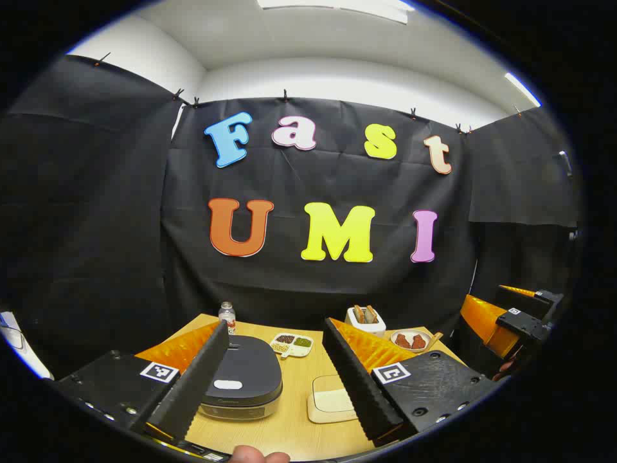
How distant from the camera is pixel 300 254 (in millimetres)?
931

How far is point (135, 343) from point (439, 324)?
1.518 metres

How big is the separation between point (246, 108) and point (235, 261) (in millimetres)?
952

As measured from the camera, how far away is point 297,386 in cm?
40.6

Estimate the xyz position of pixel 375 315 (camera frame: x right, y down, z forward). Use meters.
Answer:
(0.233, 0.315, 0.610)

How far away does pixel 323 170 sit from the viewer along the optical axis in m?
0.952

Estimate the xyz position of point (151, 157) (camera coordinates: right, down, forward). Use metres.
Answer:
(-0.739, -0.412, 0.710)

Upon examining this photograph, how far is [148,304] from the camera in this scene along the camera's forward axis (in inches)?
27.85

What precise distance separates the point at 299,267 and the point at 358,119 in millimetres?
953

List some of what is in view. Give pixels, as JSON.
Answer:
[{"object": "wooden table", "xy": [291, 427]}, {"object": "cooker", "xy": [331, 407]}]

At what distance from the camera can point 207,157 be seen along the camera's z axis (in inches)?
35.95

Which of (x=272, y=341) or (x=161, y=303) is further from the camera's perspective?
(x=161, y=303)

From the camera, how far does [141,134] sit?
61.1cm

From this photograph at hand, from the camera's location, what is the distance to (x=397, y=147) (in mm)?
967

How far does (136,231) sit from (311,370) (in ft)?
3.077

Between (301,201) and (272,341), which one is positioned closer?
(272,341)

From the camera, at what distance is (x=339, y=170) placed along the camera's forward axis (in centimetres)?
95.5

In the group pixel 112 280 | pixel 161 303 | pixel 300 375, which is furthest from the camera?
pixel 161 303
